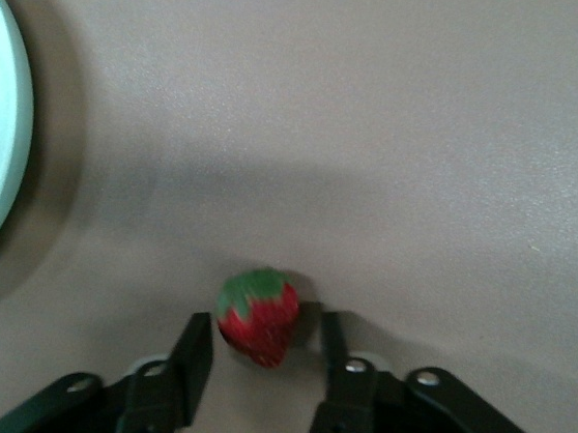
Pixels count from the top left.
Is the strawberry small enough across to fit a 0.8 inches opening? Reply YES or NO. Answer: NO
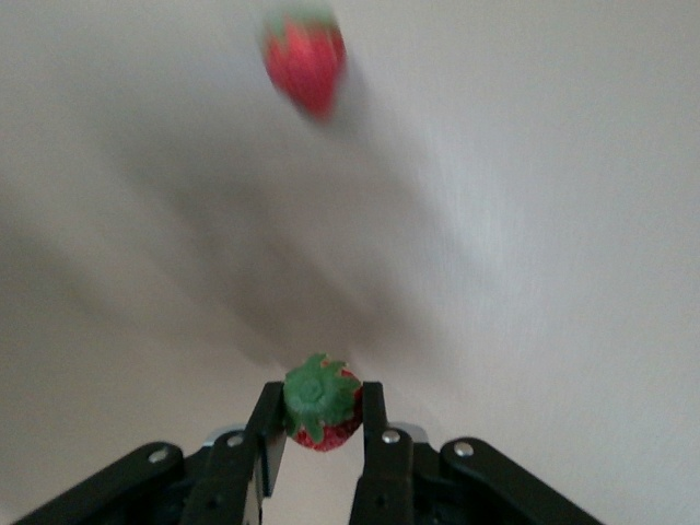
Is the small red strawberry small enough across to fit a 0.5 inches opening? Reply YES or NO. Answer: NO
